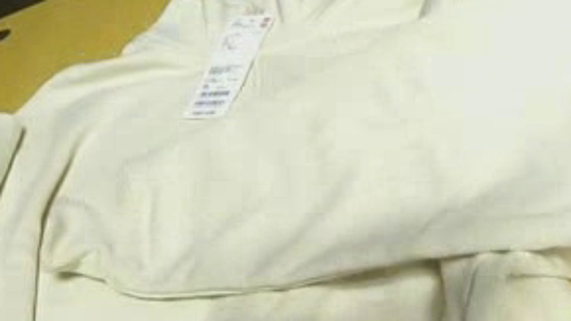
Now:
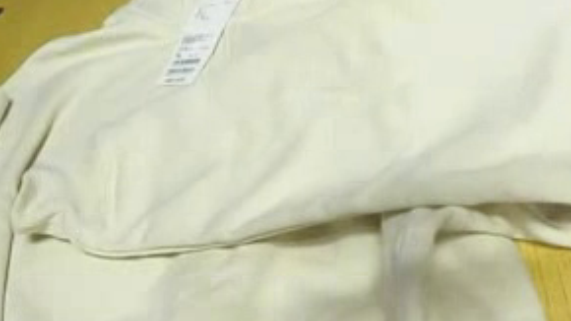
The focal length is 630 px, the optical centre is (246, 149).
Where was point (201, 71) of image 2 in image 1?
[233, 103]
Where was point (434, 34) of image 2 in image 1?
[480, 72]
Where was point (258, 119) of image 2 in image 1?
[301, 156]
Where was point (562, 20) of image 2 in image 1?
out of view
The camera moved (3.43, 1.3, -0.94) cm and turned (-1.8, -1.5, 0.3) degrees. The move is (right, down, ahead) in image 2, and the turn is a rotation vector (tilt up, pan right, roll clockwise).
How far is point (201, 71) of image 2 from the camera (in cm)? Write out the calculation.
Same point in image 1: (233, 103)
Lens distortion: too large to triangulate
Depth by eye ~ 44.6 cm
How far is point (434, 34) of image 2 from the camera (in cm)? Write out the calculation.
Same point in image 1: (480, 72)
Lens distortion: too large to triangulate
Depth by eye ~ 33.7 cm
